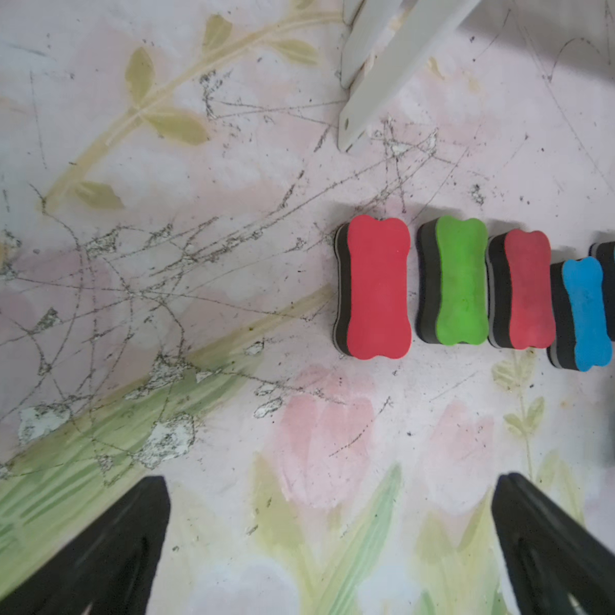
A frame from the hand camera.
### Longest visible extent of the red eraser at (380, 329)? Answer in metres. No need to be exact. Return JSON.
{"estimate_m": 0.07}

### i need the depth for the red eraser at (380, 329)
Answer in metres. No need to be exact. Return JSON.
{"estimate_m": 0.18}

